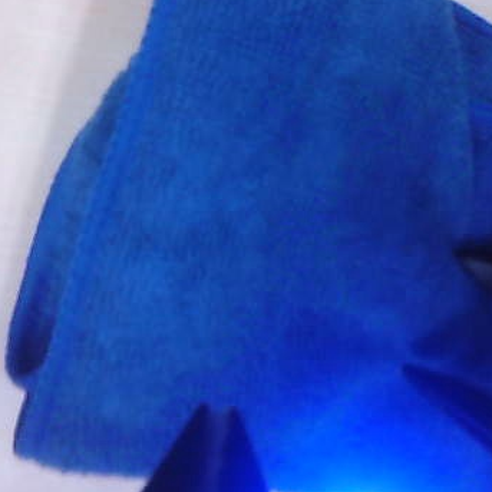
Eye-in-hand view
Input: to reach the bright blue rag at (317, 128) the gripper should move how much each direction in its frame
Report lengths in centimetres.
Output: 1.8 cm to the right, 0.5 cm up, 8.3 cm forward.
